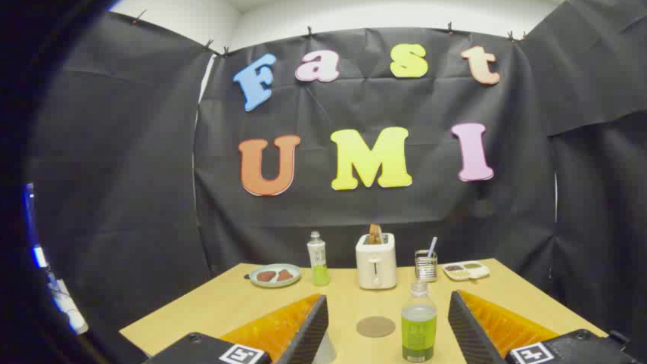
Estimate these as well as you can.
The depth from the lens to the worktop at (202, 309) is 56.4 centimeters.
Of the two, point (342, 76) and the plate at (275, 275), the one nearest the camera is the plate at (275, 275).
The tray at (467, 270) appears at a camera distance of 66.7 centimeters.
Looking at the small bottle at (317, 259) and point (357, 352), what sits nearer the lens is point (357, 352).
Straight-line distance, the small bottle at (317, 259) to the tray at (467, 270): 51.5 centimeters.
